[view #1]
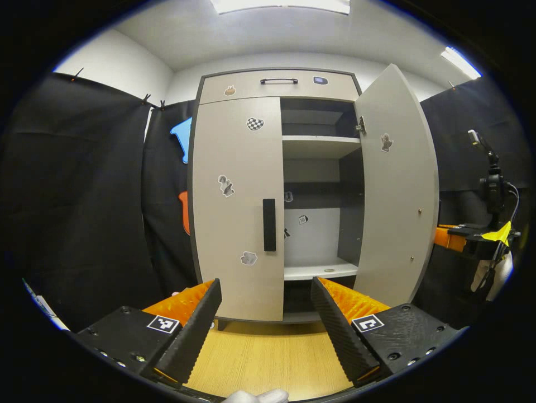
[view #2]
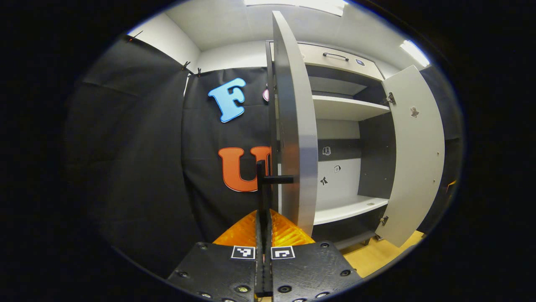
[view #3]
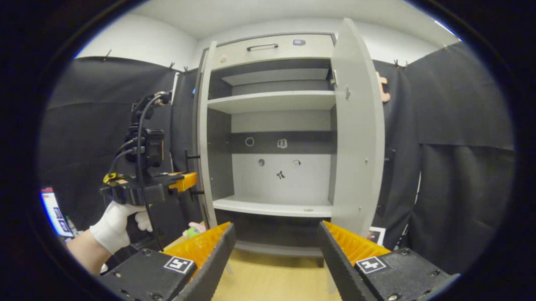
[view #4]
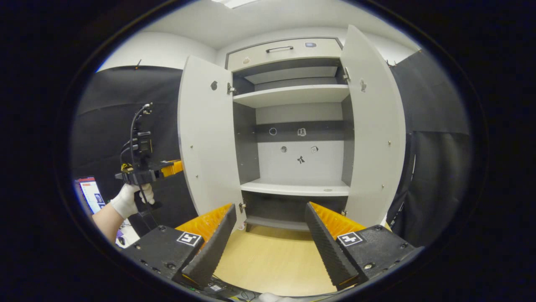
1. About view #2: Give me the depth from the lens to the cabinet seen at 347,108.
390 mm.
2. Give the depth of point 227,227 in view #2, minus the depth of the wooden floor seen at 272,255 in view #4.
237 mm.
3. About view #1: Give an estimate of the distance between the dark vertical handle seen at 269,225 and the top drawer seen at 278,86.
456 mm.
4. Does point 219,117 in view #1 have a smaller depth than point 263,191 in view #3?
Yep.
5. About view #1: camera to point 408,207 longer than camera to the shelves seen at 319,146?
Nope.
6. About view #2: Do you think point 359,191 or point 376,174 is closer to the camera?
Point 376,174.
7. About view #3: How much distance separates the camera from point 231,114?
781 mm.
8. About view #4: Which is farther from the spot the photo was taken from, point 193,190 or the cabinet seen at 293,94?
The cabinet seen at 293,94.
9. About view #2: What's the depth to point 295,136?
105 mm.
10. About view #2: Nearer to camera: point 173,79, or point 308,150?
Point 308,150.
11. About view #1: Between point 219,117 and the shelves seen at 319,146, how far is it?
314 mm.
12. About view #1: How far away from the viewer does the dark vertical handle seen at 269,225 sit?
424 mm.
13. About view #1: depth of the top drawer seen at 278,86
434 mm.
